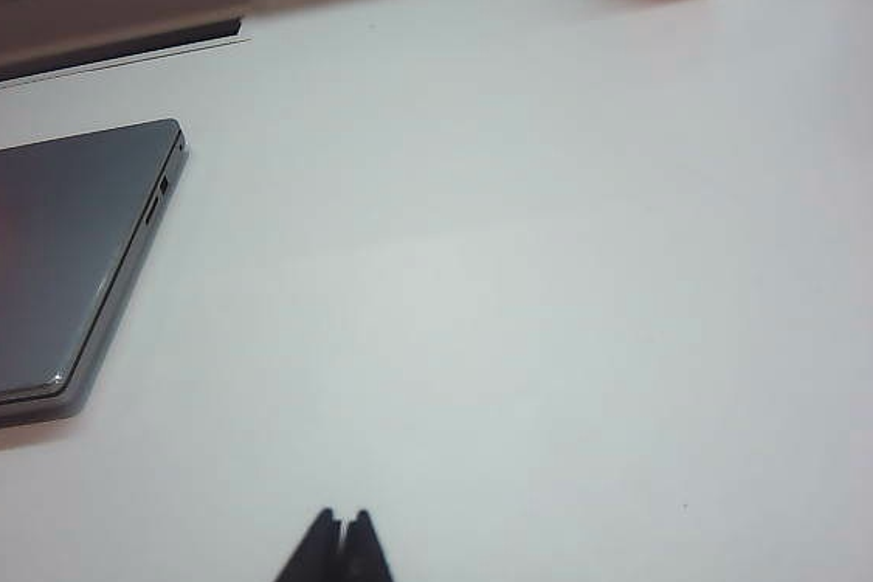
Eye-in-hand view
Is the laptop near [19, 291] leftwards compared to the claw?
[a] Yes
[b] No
a
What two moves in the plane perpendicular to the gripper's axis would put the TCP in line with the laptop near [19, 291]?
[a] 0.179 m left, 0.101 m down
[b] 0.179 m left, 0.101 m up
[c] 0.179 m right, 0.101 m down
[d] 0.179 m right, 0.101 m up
a
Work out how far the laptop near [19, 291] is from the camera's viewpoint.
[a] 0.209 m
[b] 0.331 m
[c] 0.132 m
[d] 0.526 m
b
